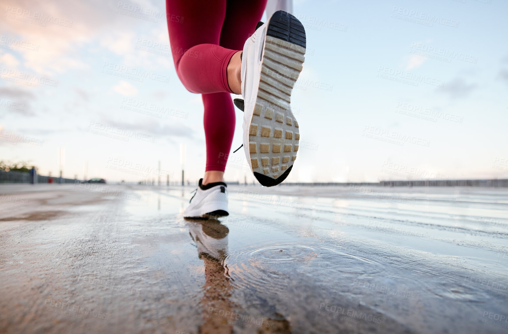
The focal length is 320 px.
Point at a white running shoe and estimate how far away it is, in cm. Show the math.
Location: (271, 96)
Edges: (266, 185), (279, 10)
Apparent size = sqrt((279 - 266)^2 + (185 - 10)^2) = 175 px
Physical size ≈ 26.0 cm
Distance = focal length * physical size / apparent size = 320 * 26.0 / 175 = 47.5 cm
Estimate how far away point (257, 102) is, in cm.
45.6
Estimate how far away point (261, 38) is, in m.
0.47
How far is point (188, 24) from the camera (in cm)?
64.8
